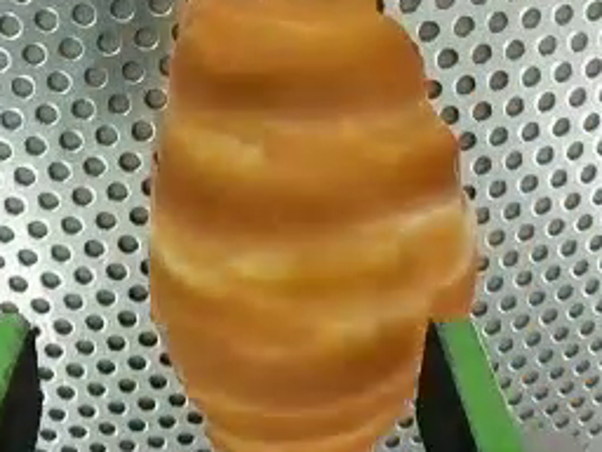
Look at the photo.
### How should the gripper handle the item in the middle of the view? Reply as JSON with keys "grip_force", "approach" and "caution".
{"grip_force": "low", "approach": "close slowly on both sides of the pastry", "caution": "flaky crust may crush or shed crumbs"}

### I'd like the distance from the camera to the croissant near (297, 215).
15.1 cm

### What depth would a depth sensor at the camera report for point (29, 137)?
18.2 cm

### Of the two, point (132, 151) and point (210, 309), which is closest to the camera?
point (210, 309)

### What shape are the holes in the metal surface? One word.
Round

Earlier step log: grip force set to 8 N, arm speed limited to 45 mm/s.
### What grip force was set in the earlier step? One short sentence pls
The grip force was set to 8 N.

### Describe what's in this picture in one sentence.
A golden-brown, ridged pastry that looks like a croissant sits over a perforated metal surface, with green and black gripper fingers at the lower edges.

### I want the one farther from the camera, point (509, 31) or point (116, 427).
point (116, 427)

